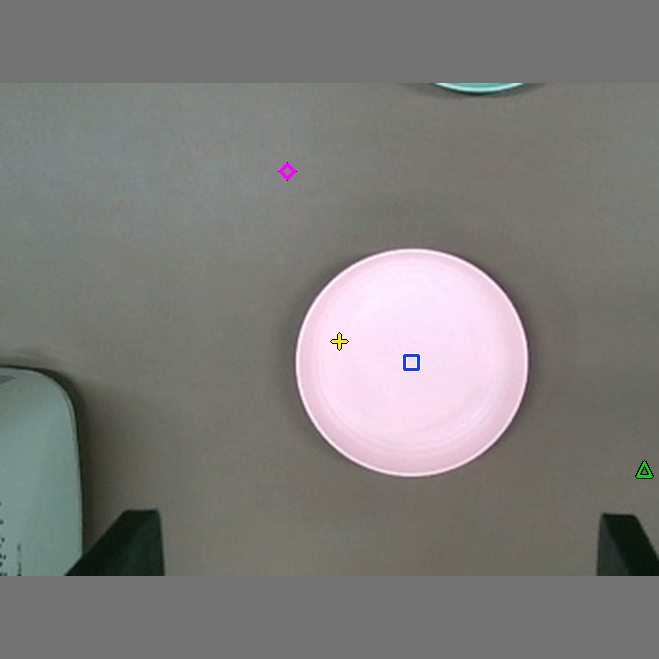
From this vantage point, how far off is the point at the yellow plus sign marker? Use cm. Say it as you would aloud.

sixty-six centimetres

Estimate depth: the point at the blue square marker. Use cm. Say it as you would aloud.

sixty-six centimetres

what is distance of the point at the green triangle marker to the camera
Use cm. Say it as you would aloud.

sixty-five centimetres

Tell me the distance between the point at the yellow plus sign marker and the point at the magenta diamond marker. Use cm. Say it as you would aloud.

fifteen centimetres

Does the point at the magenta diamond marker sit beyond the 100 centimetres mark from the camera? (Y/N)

N

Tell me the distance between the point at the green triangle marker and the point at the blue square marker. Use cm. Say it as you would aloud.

twenty-three centimetres

